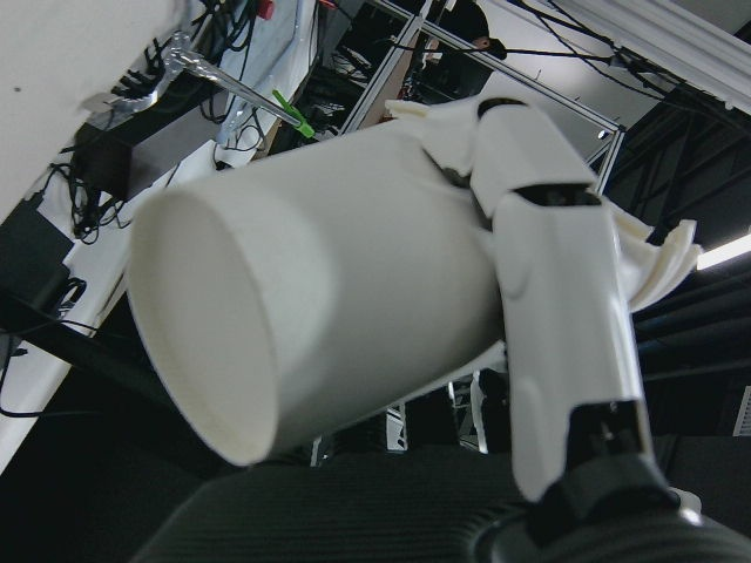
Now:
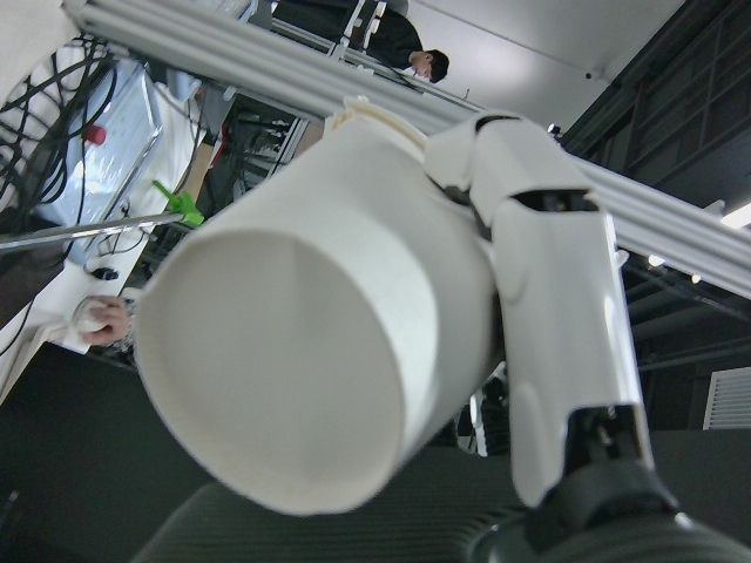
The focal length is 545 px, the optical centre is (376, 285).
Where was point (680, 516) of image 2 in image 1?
on the gripper
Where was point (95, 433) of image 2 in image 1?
hidden
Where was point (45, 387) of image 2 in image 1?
hidden
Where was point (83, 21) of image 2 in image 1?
out of view
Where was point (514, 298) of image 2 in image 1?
moved
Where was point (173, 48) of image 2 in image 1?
out of view
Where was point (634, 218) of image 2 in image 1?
out of view
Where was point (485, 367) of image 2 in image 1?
on the gripper
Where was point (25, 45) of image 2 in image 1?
out of view
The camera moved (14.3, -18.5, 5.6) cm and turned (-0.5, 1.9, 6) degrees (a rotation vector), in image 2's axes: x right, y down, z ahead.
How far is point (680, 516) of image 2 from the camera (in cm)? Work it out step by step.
Same point in image 1: it moves with the camera, so can't triangulate
Depth by eye: about 6.4 cm
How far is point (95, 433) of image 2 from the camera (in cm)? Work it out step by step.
Same point in image 1: hidden, so can't triangulate
Depth by eye: about 63.7 cm
